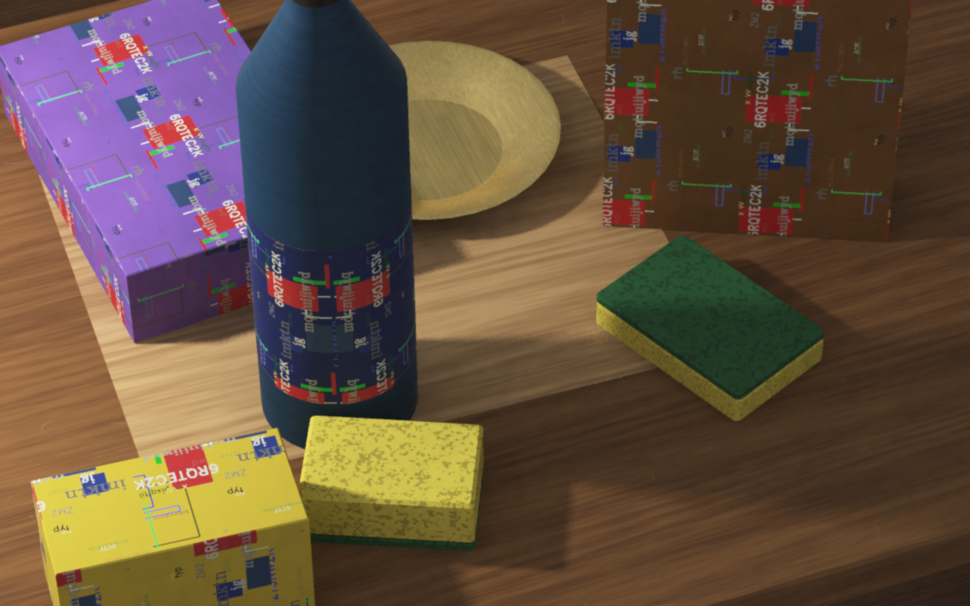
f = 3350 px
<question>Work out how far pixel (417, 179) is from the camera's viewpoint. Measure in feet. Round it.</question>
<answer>7 feet</answer>
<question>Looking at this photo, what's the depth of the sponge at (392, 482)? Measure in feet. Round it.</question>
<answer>6 feet</answer>
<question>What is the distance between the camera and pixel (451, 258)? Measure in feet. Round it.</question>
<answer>6 feet</answer>
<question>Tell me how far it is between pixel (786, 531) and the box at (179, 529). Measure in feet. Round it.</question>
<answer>1 foot</answer>
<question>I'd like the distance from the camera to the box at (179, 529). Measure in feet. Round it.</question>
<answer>6 feet</answer>
